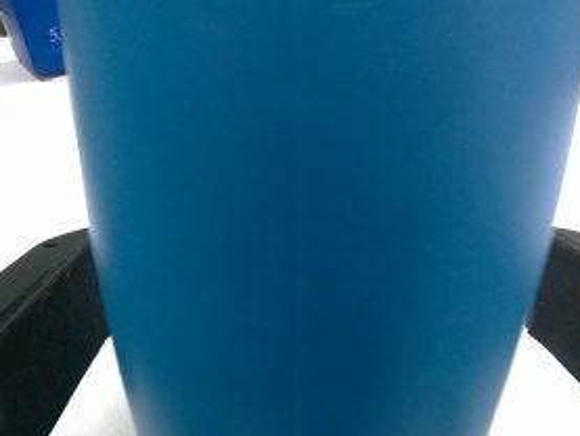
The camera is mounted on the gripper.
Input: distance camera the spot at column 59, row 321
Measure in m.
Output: That's 0.069 m.
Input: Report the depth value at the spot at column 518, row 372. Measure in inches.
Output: 4.9 in.
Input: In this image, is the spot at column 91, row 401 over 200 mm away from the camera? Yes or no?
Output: No.
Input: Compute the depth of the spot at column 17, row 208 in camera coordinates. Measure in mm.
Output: 202 mm, roughly.
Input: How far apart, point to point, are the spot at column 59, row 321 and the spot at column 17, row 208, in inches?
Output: Best guess: 6.3 in.
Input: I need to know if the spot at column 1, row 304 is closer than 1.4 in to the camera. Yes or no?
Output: No.
